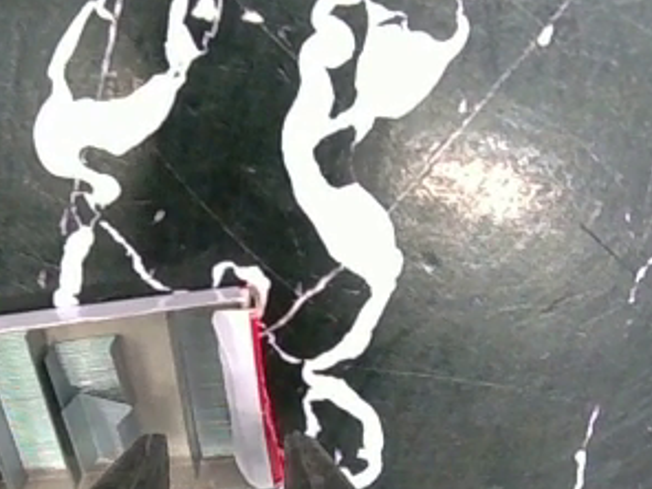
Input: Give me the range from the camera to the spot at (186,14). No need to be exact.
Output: about 133 mm
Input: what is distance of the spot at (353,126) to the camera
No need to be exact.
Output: about 142 mm
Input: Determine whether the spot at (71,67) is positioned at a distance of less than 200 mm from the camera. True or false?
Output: true
